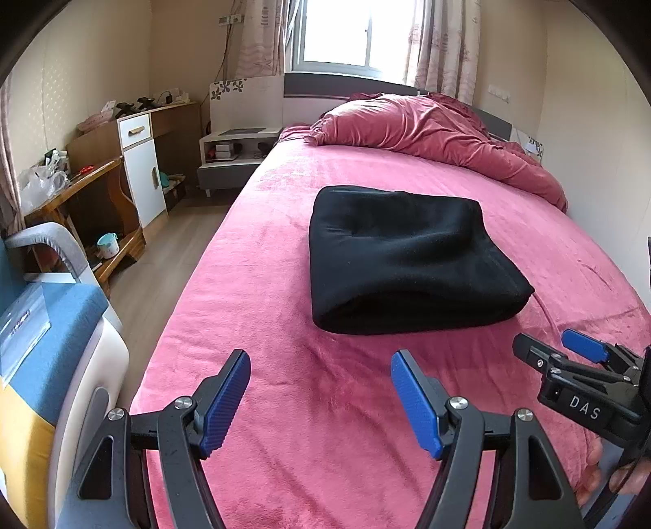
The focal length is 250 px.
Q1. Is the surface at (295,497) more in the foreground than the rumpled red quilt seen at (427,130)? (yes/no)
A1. Yes

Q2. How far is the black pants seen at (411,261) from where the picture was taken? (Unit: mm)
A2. Roughly 253 millimeters from the viewpoint.

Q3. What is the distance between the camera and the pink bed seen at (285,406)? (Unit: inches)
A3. Depth: 8.1 inches.

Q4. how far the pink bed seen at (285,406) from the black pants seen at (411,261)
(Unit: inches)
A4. They're about 7.5 inches apart.

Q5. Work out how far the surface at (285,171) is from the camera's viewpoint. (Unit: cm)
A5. Approximately 66.0 centimeters.

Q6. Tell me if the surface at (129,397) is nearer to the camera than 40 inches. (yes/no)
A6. Yes

